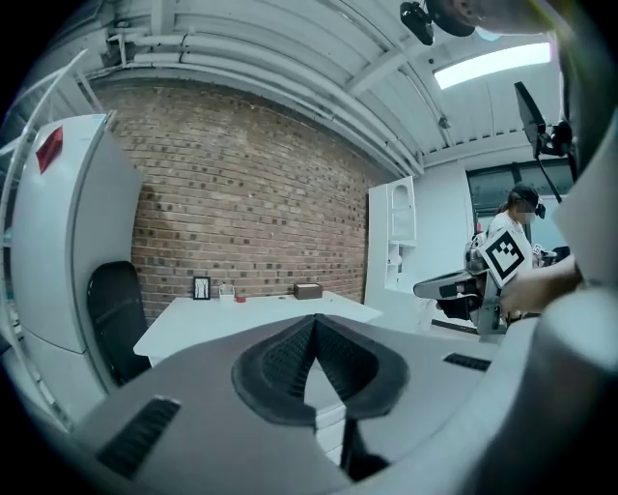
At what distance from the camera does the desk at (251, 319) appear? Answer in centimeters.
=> 65.5 centimeters from the camera.
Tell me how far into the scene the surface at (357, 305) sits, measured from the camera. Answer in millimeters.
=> 920 millimeters from the camera.
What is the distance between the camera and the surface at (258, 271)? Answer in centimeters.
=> Somewhere near 100.9 centimeters.
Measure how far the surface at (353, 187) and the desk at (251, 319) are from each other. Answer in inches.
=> They're about 62.2 inches apart.
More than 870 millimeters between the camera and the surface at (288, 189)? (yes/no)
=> Yes.
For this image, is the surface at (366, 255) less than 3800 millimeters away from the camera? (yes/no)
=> Yes.
